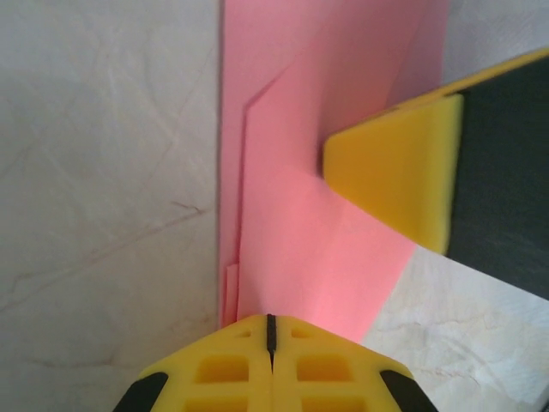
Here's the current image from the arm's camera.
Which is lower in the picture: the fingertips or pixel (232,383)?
In the picture, pixel (232,383) appears lower than the fingertips.
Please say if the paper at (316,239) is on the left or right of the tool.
Confirmed: right.
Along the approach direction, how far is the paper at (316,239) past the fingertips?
Close to 2.3 cm.
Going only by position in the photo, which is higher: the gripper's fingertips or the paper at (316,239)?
In the photo, the paper at (316,239) appears higher than the gripper's fingertips.
